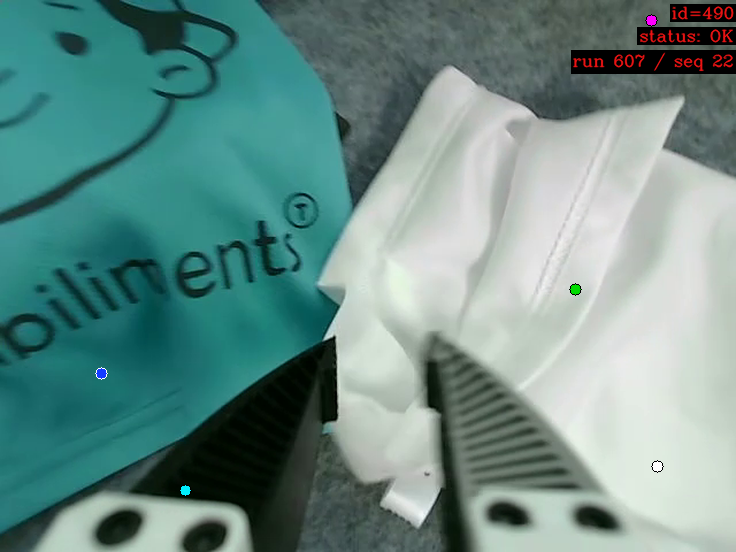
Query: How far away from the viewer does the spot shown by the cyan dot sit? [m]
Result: 0.082
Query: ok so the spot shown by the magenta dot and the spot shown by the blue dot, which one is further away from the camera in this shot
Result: spot shown by the magenta dot
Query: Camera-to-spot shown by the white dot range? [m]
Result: 0.178
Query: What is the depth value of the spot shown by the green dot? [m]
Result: 0.171
